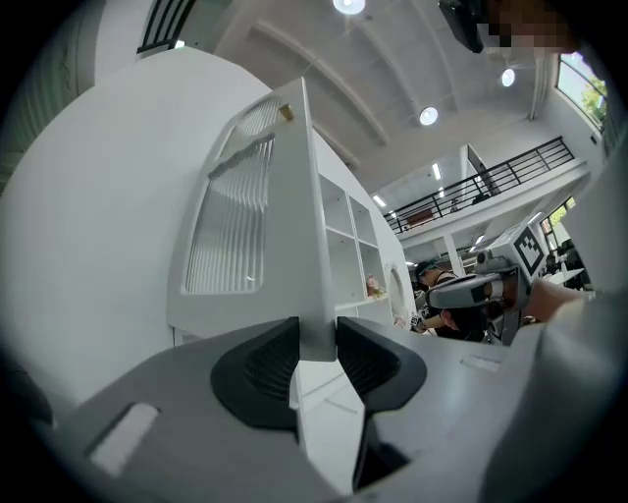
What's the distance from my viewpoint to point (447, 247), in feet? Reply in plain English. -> Roughly 9.7 ft.
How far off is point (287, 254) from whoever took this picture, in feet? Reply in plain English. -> Maybe 0.4 ft.
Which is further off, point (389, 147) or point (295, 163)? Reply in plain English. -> The farther one is point (389, 147).
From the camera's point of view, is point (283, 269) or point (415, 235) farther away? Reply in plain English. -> I'd go with point (415, 235).
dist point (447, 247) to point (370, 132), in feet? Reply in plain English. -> Straight line: 13.0 ft.
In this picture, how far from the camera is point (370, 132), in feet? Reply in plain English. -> Point (370, 132) sits about 12.0 ft away.
